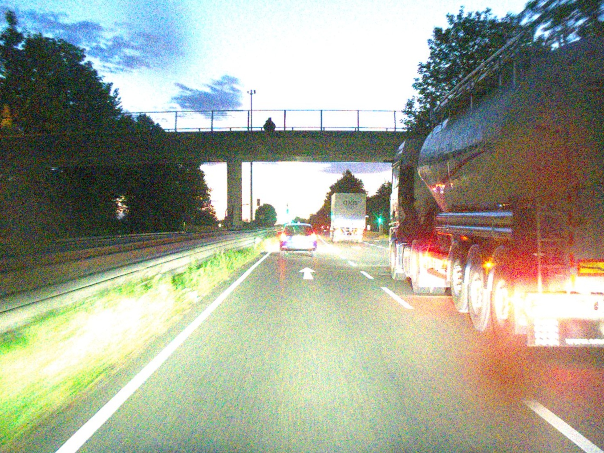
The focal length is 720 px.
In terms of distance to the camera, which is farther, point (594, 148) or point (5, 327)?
point (594, 148)

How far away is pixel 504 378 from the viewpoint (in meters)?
7.09

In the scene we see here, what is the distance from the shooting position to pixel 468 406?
5.87 metres

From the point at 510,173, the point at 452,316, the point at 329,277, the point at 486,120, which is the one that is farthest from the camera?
the point at 329,277

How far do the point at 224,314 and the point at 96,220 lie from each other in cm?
5621

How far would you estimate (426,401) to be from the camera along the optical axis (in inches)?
240

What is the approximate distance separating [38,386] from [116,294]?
9.73 ft

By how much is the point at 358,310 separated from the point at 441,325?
6.35ft

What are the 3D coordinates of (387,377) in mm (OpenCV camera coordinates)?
(825, 1399, 6974)

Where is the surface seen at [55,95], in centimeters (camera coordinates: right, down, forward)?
(-1660, -846, 4880)

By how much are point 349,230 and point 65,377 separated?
174 feet

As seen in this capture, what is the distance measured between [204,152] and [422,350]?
2951 centimetres

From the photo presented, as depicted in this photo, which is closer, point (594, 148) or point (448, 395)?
point (448, 395)

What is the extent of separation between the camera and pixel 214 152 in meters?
36.9

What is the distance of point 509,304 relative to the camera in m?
9.18

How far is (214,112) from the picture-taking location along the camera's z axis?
35786mm

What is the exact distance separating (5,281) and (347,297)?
29.0 ft

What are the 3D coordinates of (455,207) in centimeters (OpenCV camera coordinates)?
(283, -33, 1322)

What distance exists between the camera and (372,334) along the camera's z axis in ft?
31.3

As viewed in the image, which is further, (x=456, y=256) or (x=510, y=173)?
(x=456, y=256)

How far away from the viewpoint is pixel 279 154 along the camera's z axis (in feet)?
122

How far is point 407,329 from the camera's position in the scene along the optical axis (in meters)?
10.2

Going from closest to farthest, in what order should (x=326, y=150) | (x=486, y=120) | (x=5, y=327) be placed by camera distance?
(x=5, y=327) < (x=486, y=120) < (x=326, y=150)
